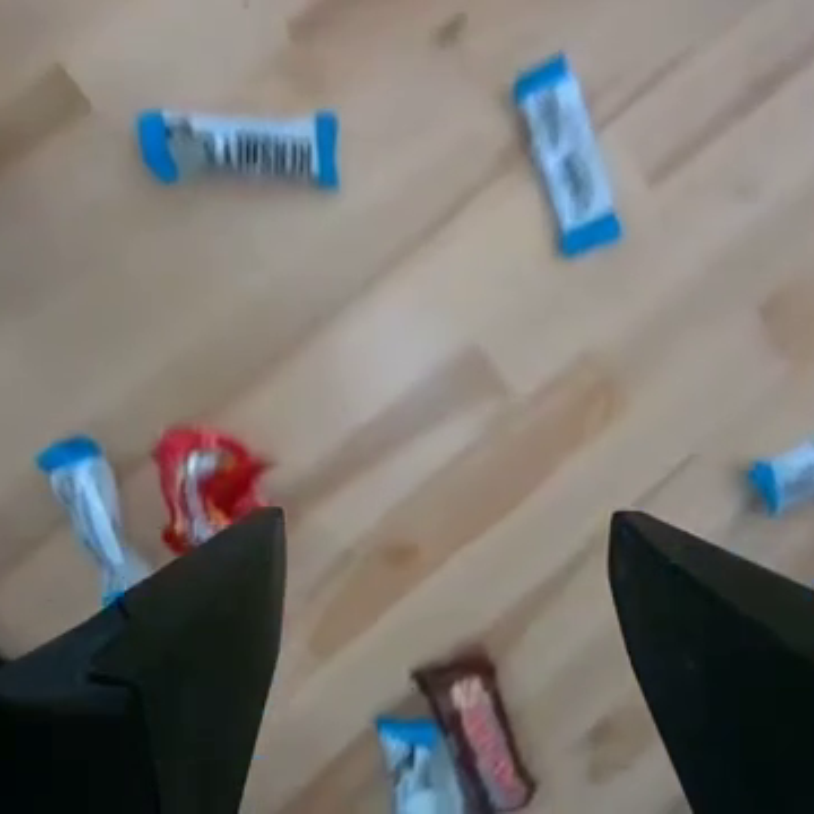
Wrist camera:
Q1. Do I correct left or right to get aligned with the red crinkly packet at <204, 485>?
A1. left

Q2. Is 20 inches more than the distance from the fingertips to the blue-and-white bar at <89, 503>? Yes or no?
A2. yes

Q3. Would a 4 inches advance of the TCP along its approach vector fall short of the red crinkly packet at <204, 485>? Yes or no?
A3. yes

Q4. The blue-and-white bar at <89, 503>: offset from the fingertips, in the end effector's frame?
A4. 5.8 inches left, 3.9 inches down, 8.1 inches forward

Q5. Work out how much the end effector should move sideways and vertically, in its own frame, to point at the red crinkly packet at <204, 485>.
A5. 3.8 inches left, 3.7 inches down

